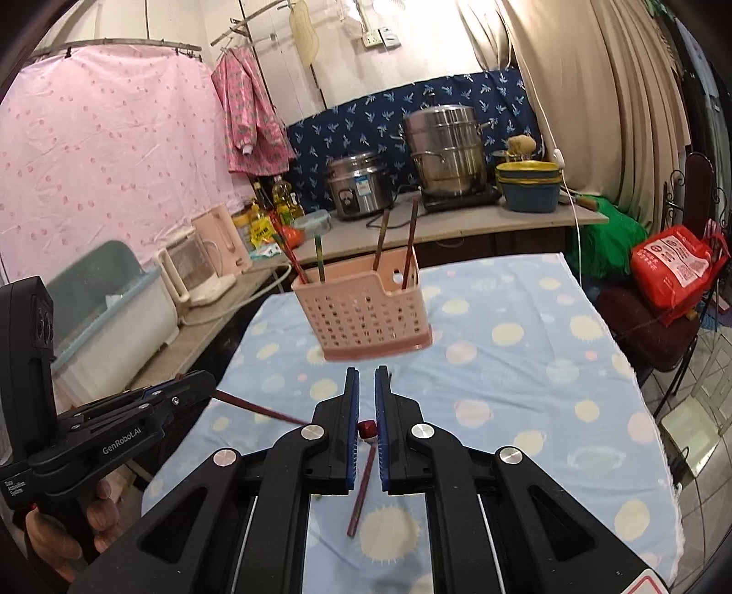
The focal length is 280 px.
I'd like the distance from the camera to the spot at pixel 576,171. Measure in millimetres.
860
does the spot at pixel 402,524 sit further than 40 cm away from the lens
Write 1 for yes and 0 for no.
0
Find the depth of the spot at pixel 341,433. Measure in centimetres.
8.0
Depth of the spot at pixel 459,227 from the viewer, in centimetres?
77.1
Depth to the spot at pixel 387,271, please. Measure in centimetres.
44.2
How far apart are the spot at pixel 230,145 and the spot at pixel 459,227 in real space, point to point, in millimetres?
1050
